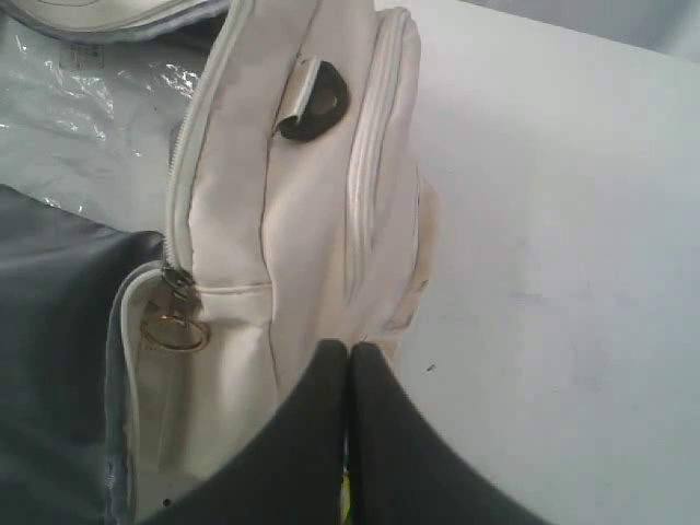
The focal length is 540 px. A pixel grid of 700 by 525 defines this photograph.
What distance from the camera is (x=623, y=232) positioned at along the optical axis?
0.485 meters

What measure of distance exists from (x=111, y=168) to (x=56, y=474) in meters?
0.200

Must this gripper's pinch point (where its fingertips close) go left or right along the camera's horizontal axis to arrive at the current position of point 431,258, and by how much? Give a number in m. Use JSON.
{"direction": "right", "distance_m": 0.066}

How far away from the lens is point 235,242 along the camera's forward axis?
0.713ft

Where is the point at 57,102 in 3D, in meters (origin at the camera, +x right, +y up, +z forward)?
(-0.208, 0.099, 0.390)

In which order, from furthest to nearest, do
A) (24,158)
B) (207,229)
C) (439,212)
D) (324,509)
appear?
(439,212), (24,158), (207,229), (324,509)

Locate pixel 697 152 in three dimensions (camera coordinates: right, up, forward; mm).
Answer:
(346, 87, 541)

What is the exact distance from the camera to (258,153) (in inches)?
9.51

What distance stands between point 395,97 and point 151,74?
22.7cm

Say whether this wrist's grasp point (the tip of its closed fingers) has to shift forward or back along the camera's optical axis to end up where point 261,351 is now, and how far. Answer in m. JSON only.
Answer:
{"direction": "forward", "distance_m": 0.105}

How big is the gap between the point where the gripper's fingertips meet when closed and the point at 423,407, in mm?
292

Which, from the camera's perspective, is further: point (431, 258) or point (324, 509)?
point (431, 258)

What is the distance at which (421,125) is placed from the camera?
525 mm

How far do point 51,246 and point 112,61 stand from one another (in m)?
0.199

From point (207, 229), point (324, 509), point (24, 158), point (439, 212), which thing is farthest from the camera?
point (439, 212)

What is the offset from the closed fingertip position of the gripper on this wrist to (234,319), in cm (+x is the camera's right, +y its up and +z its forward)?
(-4.6, 0.0, 9.9)

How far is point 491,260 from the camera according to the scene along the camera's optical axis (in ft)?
1.502

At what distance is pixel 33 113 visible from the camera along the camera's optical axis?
38.5 cm

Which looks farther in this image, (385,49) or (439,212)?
(439,212)

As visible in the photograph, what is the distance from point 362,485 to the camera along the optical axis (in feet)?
0.255

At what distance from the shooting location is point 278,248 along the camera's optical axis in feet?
0.726

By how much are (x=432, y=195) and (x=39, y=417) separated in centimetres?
31.1

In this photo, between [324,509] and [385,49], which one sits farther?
[385,49]

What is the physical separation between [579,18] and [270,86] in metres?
0.542

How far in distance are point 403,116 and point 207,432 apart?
7.25 inches

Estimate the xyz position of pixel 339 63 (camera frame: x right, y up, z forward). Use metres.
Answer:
(-0.004, 0.088, 0.269)

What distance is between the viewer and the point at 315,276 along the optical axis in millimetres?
230
